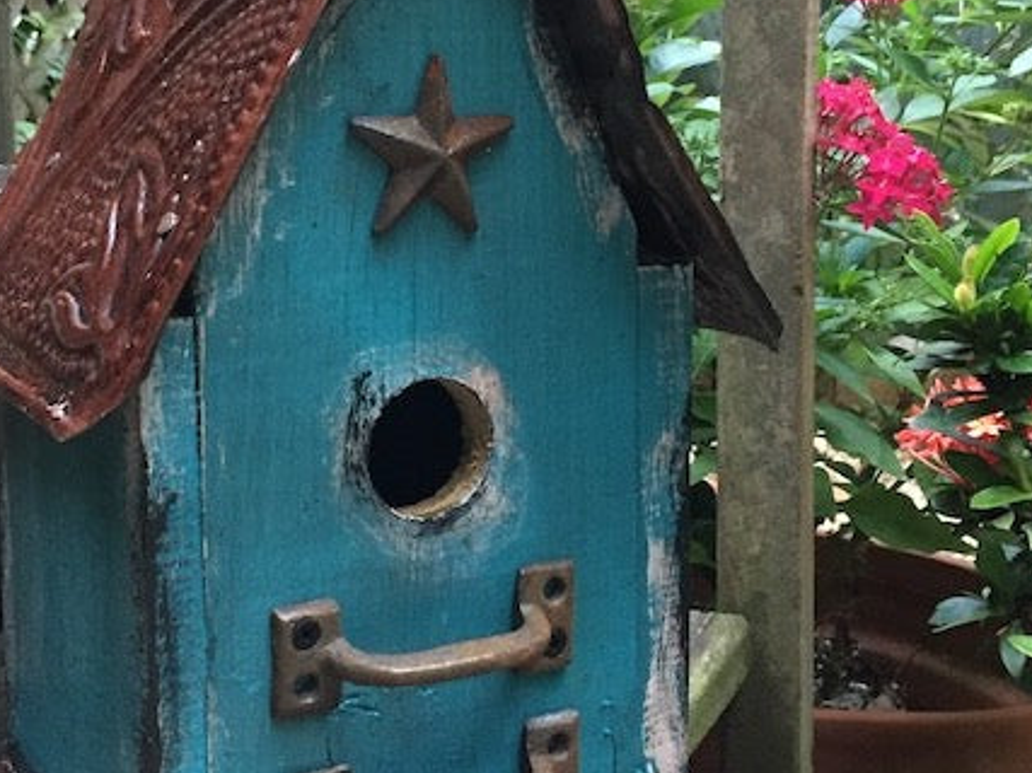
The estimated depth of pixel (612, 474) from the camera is 27.8 inches.
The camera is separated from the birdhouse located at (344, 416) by 25.9 inches.
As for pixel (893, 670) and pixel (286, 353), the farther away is pixel (893, 670).
